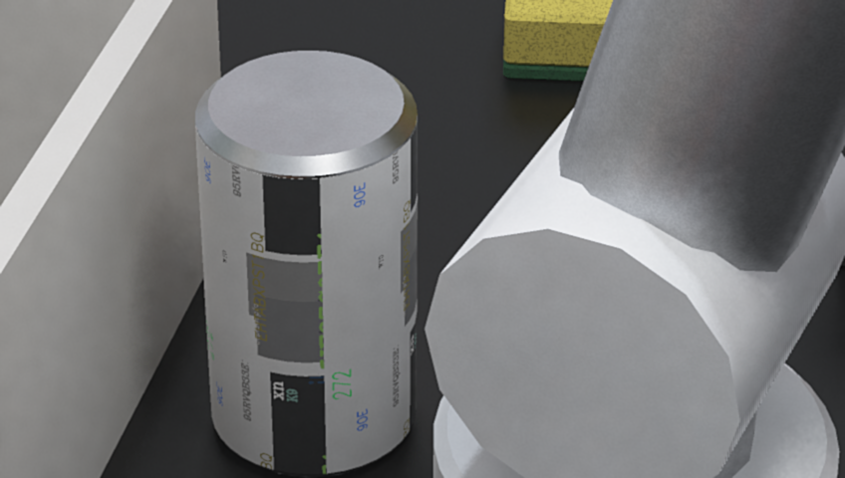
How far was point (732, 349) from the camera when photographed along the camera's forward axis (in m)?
0.665

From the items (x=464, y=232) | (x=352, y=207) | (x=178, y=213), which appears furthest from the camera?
(x=464, y=232)

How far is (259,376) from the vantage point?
30.28 inches

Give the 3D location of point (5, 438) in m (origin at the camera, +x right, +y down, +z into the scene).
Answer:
(-0.116, 0.056, 0.702)

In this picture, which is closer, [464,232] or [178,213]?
[178,213]

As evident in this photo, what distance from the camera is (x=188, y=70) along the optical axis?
82.6 centimetres

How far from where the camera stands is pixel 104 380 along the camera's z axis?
784 mm

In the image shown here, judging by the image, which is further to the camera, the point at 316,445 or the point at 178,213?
the point at 178,213

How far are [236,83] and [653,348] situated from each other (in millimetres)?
161

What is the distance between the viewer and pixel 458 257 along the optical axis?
0.689 metres

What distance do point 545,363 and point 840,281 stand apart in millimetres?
218

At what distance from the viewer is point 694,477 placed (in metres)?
0.692

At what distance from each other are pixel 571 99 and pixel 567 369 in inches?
11.70

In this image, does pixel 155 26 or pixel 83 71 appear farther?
pixel 83 71

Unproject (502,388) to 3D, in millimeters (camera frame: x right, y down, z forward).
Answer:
(22, 42, 706)

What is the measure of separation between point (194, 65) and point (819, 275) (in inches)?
9.03

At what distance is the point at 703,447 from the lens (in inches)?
26.94

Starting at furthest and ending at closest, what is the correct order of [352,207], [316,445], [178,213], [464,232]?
[464,232] → [178,213] → [316,445] → [352,207]

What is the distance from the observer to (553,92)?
978mm

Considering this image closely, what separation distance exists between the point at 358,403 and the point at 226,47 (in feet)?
0.877

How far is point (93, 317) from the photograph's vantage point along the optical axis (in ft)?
2.506

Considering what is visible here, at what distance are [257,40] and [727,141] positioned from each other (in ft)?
1.288

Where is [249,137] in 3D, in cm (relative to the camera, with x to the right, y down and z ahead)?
(-5.0, -2.9, 73.0)
